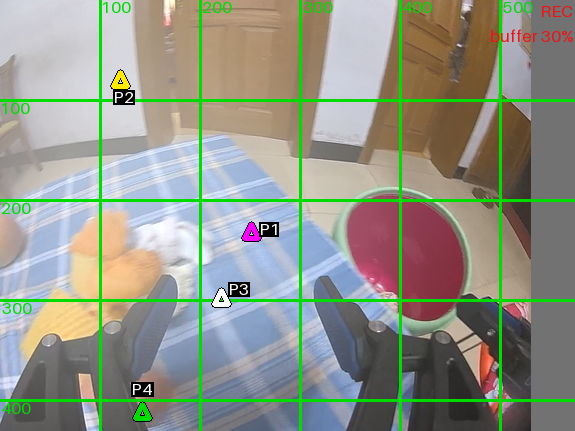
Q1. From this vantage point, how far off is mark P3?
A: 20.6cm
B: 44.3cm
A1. A

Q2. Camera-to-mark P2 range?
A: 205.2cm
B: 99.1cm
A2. B

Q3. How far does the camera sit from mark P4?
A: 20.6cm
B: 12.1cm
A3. B

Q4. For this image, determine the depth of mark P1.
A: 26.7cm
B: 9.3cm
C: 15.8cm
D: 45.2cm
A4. A

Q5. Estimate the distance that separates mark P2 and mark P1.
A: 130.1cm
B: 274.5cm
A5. A

